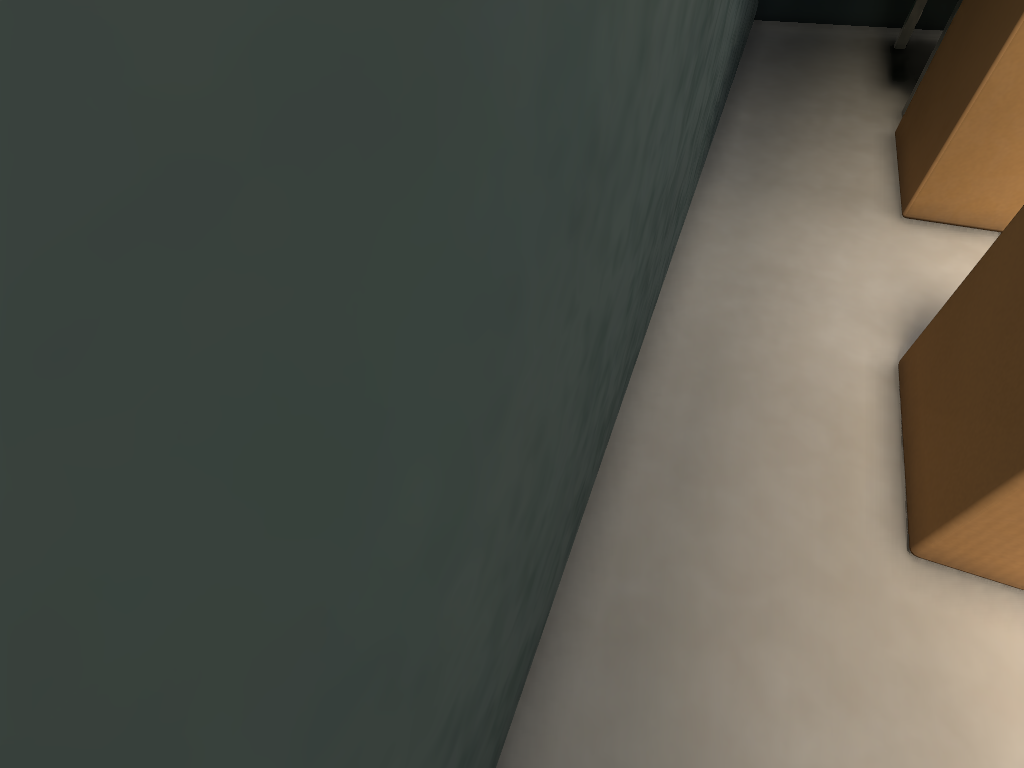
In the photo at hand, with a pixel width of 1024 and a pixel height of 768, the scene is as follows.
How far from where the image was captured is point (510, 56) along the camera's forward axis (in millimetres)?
111

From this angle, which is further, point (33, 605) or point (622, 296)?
point (622, 296)

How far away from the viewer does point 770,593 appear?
50.8 cm

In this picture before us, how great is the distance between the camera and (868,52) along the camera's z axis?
1.311 metres

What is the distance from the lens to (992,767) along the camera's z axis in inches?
16.30

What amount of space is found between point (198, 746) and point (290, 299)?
0.222 feet

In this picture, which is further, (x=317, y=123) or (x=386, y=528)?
(x=386, y=528)

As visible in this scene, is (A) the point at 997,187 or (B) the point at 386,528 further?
(A) the point at 997,187

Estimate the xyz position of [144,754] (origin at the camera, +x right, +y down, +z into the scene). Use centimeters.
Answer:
(-4.8, 4.8, 6.7)

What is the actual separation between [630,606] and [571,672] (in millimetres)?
85

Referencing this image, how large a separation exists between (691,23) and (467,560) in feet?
1.237

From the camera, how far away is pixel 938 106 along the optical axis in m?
0.842

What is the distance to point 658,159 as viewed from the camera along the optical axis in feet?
1.230

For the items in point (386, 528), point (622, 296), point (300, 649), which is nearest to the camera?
point (300, 649)

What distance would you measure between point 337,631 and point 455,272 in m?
0.081

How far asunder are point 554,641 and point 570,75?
482mm

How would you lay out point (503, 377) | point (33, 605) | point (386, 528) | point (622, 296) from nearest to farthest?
point (33, 605)
point (386, 528)
point (503, 377)
point (622, 296)

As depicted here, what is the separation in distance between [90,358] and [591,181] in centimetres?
19.2

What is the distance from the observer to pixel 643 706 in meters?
0.455

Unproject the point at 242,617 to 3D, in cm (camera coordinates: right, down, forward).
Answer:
(-4.1, 3.5, 7.8)

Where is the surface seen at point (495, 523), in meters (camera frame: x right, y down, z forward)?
(-0.007, 0.057, 0.208)

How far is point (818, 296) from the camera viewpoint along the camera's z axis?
0.766m

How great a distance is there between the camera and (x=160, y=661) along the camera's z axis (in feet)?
0.213
